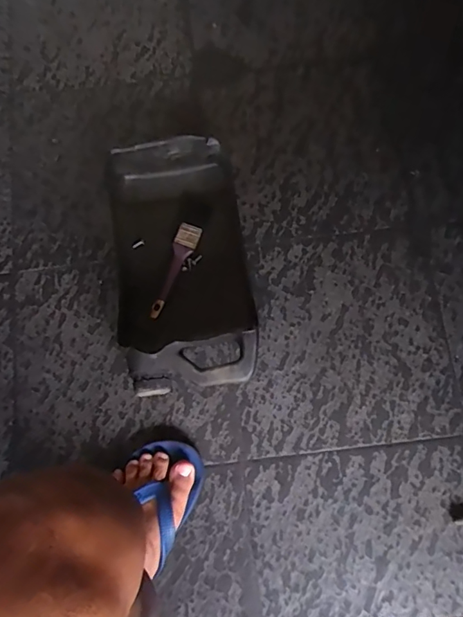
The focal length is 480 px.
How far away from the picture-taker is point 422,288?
0.674 meters

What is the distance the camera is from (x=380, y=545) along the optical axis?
0.600 m

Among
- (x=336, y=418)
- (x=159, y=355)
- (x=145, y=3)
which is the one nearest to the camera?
(x=159, y=355)

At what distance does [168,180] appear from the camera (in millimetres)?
699

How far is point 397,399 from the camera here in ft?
2.105

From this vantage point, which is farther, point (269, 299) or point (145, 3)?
point (145, 3)

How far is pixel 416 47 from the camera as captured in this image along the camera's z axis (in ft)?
2.440

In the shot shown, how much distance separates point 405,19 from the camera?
2.492 feet

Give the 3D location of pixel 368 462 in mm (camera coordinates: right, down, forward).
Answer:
(177, 200, 624)

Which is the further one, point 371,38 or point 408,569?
point 371,38

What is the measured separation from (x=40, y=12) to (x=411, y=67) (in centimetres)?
60.4

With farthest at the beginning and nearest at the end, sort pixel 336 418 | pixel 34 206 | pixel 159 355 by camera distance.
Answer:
1. pixel 34 206
2. pixel 336 418
3. pixel 159 355

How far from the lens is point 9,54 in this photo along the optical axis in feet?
2.507

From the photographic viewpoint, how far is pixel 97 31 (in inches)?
30.43

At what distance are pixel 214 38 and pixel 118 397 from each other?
576 mm

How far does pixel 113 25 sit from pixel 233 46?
7.67 inches

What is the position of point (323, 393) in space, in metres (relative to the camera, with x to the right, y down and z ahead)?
(0.123, 0.114, 0.645)

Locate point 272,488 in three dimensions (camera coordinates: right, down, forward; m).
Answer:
(0.053, 0.232, 0.620)

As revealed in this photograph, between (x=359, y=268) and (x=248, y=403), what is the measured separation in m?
0.245

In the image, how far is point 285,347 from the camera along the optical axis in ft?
2.170

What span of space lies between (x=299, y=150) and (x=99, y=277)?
349 millimetres

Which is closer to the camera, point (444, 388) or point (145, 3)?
point (444, 388)

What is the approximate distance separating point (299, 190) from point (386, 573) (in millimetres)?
521
